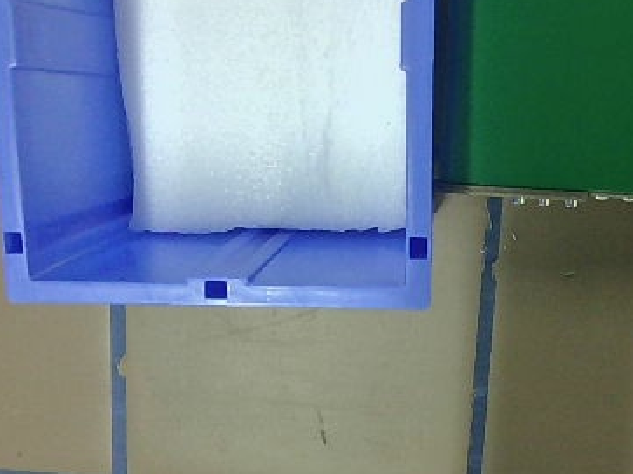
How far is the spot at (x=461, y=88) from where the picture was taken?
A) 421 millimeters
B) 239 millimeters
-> A) 421 millimeters
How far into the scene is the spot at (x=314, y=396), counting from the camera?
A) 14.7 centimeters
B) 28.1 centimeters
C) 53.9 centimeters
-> C) 53.9 centimeters
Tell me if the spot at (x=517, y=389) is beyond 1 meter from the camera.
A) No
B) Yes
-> A) No
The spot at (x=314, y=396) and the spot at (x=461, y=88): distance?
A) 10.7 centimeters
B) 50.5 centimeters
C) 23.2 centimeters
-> C) 23.2 centimeters
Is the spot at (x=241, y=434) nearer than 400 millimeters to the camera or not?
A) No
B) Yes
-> A) No
